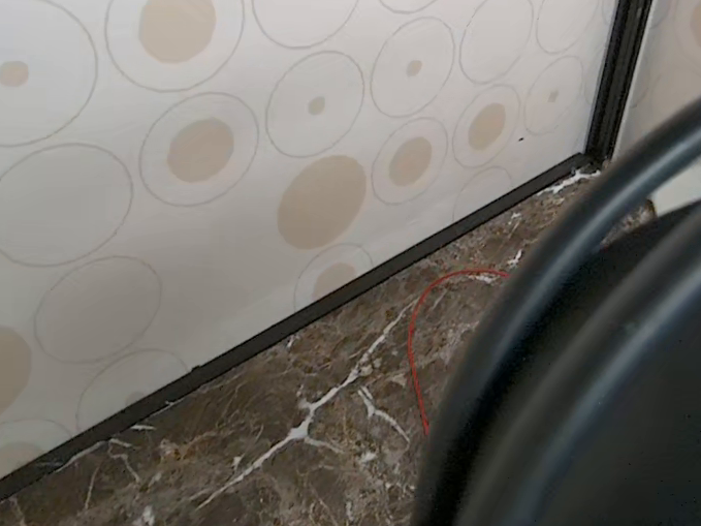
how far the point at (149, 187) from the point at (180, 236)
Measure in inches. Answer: 2.4
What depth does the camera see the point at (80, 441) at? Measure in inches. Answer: 26.7
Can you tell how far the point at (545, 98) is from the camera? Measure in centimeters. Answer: 82.4
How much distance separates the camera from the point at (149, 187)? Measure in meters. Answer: 0.592
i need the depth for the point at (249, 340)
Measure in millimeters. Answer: 744
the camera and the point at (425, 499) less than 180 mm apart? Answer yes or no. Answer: yes
